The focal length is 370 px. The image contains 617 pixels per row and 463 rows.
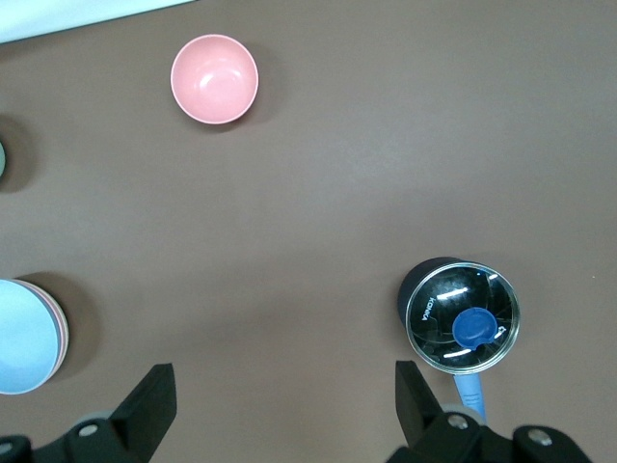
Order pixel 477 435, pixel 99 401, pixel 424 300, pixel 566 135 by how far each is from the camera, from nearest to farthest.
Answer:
1. pixel 477 435
2. pixel 424 300
3. pixel 566 135
4. pixel 99 401

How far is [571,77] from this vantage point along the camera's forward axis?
0.600 metres

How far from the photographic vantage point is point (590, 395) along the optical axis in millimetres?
650

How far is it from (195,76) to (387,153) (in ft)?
1.103

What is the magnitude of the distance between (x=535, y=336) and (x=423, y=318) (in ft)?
0.805

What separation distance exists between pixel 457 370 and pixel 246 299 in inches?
14.07

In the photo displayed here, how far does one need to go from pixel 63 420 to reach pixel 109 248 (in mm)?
334

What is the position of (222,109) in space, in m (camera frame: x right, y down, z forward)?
(-0.145, -0.201, 0.606)

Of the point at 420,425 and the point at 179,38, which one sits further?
the point at 179,38

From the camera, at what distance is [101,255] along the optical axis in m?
0.650

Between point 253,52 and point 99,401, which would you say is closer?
point 253,52

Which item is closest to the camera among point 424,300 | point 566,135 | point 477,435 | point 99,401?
point 477,435

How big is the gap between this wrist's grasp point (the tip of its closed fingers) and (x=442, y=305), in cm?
43.9

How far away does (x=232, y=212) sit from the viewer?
0.639 meters

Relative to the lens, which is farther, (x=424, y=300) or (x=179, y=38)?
(x=179, y=38)

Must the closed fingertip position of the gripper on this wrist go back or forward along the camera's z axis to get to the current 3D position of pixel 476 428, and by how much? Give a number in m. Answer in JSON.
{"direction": "back", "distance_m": 0.063}

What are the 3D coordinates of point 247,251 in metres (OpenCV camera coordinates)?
(-0.110, 0.031, 0.643)

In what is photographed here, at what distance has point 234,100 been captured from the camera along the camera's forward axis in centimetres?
60.6

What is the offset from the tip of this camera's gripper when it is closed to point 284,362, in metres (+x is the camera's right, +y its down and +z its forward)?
(-0.035, 0.168, 0.494)

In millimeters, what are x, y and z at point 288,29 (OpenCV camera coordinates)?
(-36, -334, 608)

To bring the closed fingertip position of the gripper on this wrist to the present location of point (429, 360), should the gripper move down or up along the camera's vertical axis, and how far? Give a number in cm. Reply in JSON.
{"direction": "down", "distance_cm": 13.1}

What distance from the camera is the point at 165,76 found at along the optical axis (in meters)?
0.621

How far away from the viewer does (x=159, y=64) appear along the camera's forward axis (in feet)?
2.031

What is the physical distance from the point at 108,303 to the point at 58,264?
11.1cm

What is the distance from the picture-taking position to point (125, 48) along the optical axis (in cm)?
61.8

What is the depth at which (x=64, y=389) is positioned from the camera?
672 millimetres

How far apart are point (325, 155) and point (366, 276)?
8.52 inches
